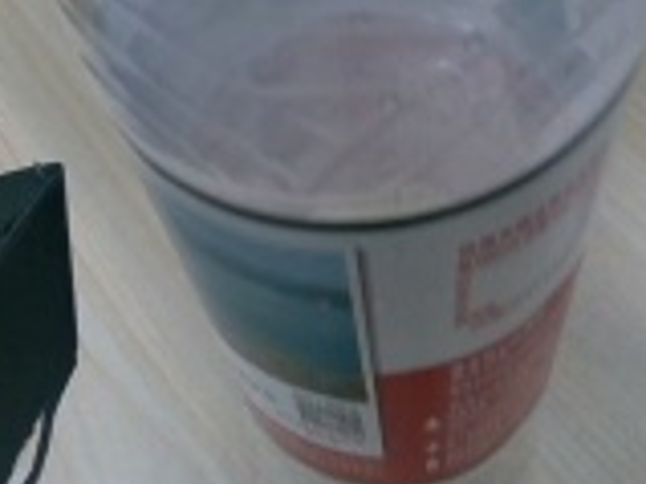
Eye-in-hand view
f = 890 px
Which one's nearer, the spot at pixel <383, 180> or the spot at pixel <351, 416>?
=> spot at pixel <383, 180>
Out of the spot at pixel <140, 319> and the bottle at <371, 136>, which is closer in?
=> bottle at <371, 136>
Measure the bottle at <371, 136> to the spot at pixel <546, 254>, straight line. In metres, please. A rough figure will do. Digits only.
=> 0.04
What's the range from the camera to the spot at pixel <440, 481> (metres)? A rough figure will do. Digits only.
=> 0.16
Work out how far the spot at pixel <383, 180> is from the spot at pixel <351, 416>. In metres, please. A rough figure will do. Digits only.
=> 0.06
